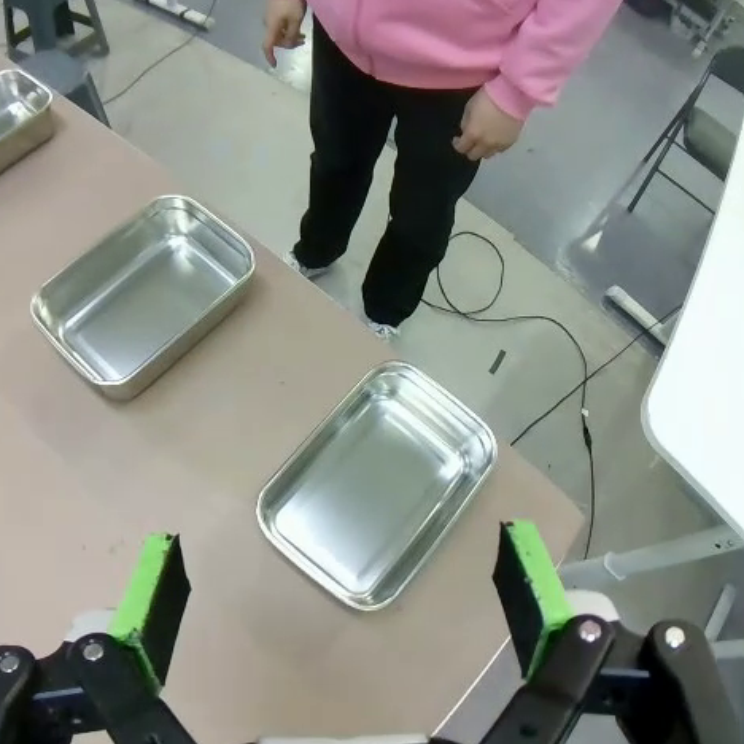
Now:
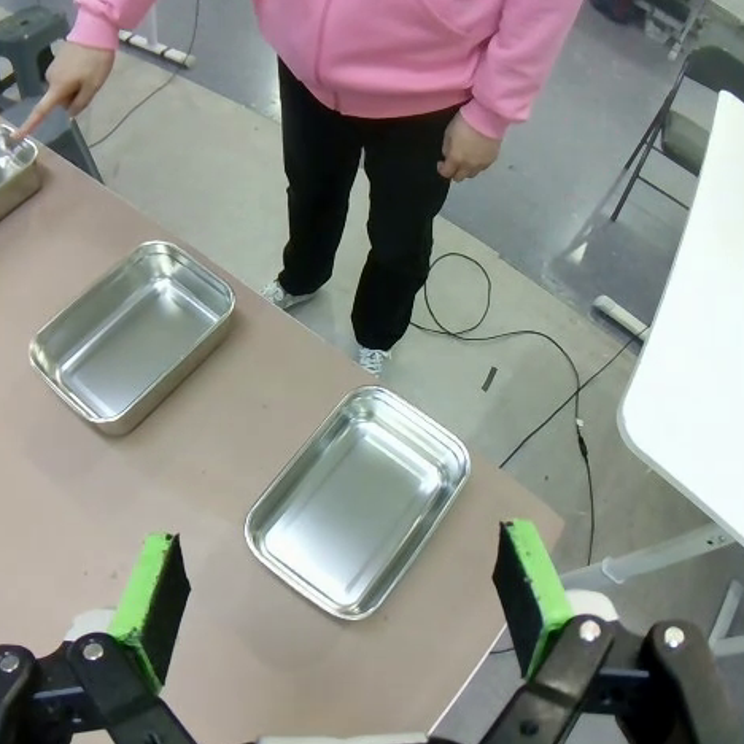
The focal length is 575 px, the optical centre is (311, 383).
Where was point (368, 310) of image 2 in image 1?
[380, 285]
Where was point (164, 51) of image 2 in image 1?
[184, 12]
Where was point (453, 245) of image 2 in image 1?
[468, 224]
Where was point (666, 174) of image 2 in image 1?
[685, 169]
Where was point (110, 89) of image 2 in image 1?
[126, 47]
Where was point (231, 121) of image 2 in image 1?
[248, 85]
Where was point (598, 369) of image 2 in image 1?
[607, 360]
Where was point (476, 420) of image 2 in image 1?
[482, 403]
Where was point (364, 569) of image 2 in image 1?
[379, 556]
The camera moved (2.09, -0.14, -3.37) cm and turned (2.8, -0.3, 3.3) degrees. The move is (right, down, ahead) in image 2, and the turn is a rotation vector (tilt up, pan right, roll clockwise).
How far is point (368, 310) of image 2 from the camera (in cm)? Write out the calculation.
In image 1: (380, 285)
Lens distortion: small
Corrected for the turn = (380, 285) rotated by (-2.8, 0.3, -3.3) degrees = (378, 310)
Disparity in x = 378 - 368 = 10 px
Pixels from centre = 378 - 311 = 67 px
Depth = (focal length · move right - pixels from centre · move ahead) / disparity = (575 · 2.09 - 67 · (-3.37)) / 10 = (1201.75 - (-225.79)) / 10 = 1427.54 / 10 = 142.8 cm
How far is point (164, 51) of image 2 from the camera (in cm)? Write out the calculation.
In image 1: (184, 12)
Lens distortion: too large to triangulate
Depth by eye ≈ 222.1 cm
